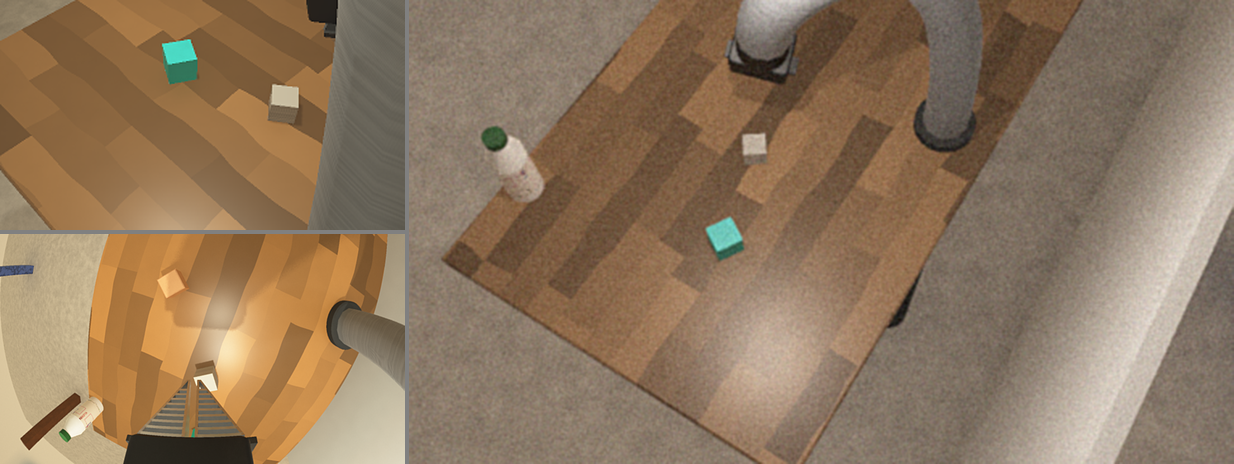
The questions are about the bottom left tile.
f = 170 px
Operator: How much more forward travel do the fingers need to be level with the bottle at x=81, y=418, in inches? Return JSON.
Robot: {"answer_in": 1.5}
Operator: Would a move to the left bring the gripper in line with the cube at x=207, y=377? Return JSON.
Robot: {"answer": false}
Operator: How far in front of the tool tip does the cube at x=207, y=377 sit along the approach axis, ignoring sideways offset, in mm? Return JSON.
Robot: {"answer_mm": 78}
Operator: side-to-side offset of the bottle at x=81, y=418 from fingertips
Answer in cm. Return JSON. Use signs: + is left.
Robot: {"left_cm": 27.4}
